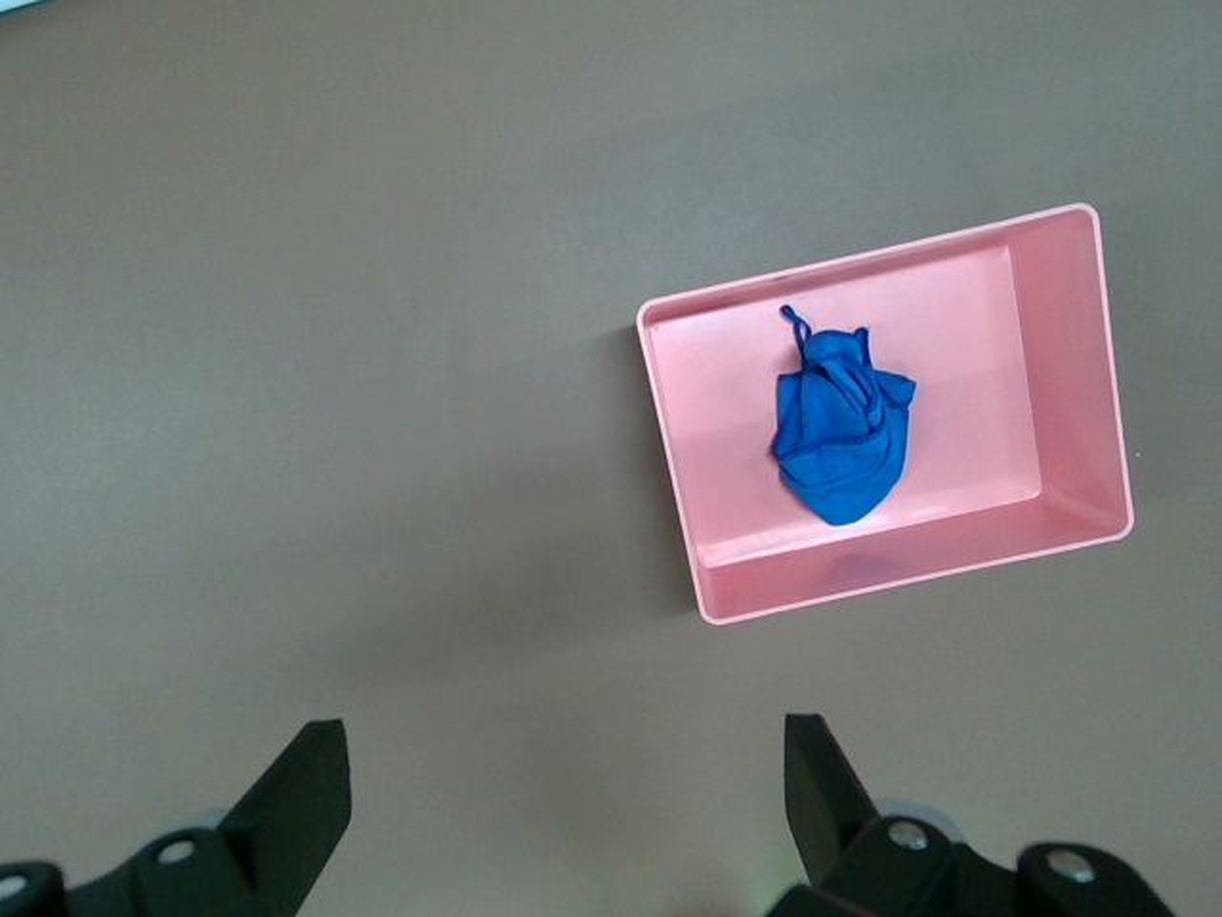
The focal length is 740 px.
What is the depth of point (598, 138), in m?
0.584
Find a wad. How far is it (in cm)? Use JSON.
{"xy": [839, 430], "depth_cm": 59.6}
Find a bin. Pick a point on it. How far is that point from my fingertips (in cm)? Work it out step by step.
Where the fingertips would meet: pixel (566, 730), depth: about 16.4 cm
Bin: pixel (896, 560), depth: about 58.4 cm
Ahead = object depth - fingertip depth = 58.4 - 16.4 = 42.0 cm
Right of the fingertips: about 23.3 cm
Down from the fingertips: about 1.9 cm
Total distance = sqrt(ahead^2 + right^2 + down^2) = sqrt(42.0^2 + 23.3^2 + 1.9^2) = 48.1 cm
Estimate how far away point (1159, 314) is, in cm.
59.9
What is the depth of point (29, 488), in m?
0.639
